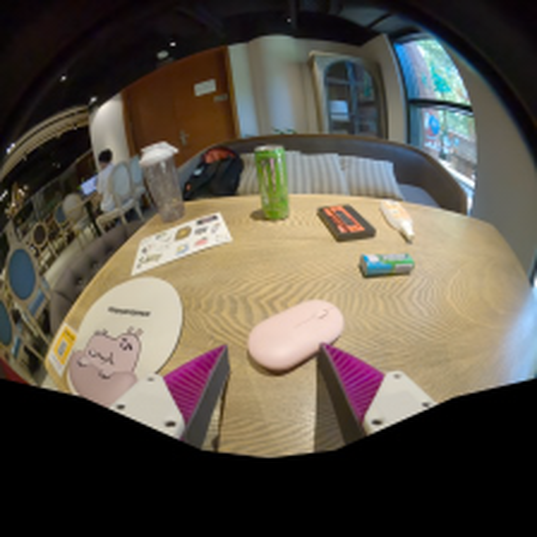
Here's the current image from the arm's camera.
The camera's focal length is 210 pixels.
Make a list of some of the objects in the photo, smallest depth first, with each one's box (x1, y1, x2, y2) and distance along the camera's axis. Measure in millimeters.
- pink computer mouse: [247, 300, 343, 372]; 191 mm
- round white mouse pad: [70, 278, 182, 379]; 243 mm
- green battery: [360, 254, 415, 276]; 262 mm
- green beverage can: [254, 146, 288, 221]; 348 mm
- black orange cassette tape: [316, 206, 376, 242]; 361 mm
- clear plastic cup: [139, 141, 185, 223]; 399 mm
- white sticker sheet: [132, 213, 233, 276]; 416 mm
- striped pillow: [340, 156, 403, 201]; 1005 mm
- striped pillow: [237, 151, 350, 194]; 1059 mm
- black backpack: [182, 146, 245, 201]; 1259 mm
- blue white chair: [96, 161, 144, 233]; 2108 mm
- blue white chair: [129, 156, 153, 204]; 2482 mm

